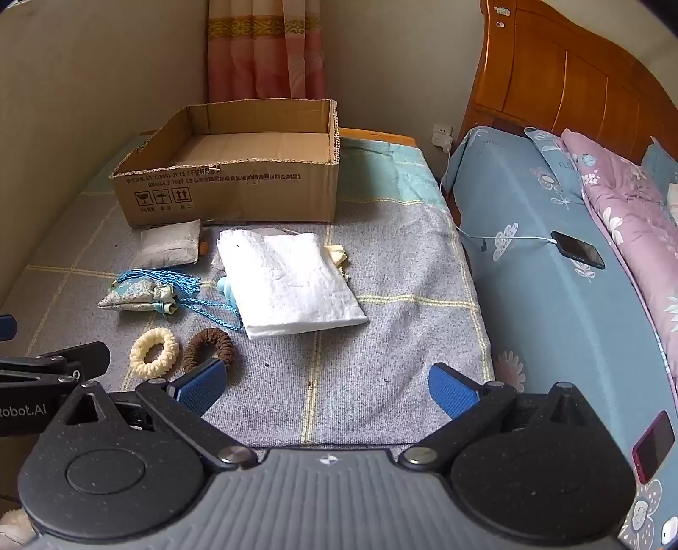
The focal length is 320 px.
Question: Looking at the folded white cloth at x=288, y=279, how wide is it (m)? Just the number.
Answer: 0.110

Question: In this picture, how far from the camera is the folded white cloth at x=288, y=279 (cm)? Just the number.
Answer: 24.9

